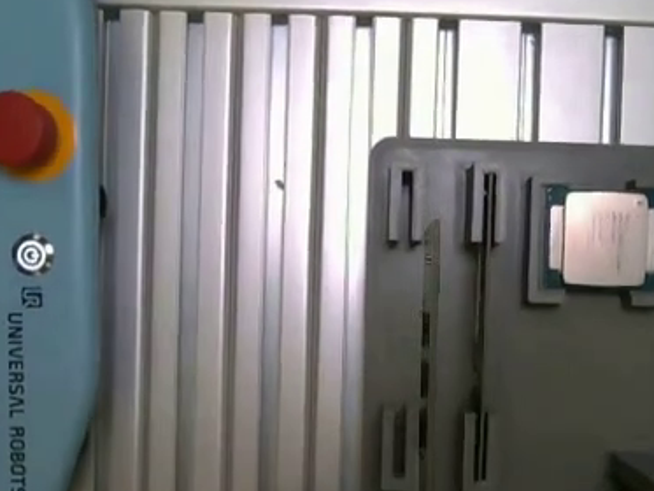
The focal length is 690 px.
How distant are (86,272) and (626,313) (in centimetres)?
24.3

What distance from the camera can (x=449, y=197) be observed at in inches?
12.71

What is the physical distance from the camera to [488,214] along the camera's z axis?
30.2cm

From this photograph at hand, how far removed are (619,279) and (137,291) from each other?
22.4cm

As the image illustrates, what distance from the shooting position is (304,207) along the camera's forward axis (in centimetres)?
33.4

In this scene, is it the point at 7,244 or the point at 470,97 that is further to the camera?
the point at 470,97

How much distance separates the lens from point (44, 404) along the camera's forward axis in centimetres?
29.4

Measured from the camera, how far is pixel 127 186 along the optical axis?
33.8cm

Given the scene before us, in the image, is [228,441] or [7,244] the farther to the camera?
[228,441]

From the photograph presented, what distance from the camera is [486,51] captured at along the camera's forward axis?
0.33 meters

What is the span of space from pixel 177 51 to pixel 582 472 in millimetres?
277

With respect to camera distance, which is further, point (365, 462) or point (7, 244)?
point (365, 462)

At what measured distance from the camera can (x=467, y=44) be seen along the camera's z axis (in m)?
0.33

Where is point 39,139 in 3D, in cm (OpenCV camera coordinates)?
(-11.2, -4.1, 28.0)

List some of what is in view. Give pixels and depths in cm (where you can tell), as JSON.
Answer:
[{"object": "ram", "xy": [428, 376]}, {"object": "square metal-lidded processor", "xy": [600, 237], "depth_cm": 30.4}]

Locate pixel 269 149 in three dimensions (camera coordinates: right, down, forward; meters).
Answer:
(-0.027, -0.045, 0.338)

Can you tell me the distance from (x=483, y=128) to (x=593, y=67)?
0.06 meters

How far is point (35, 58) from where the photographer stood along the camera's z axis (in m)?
0.30
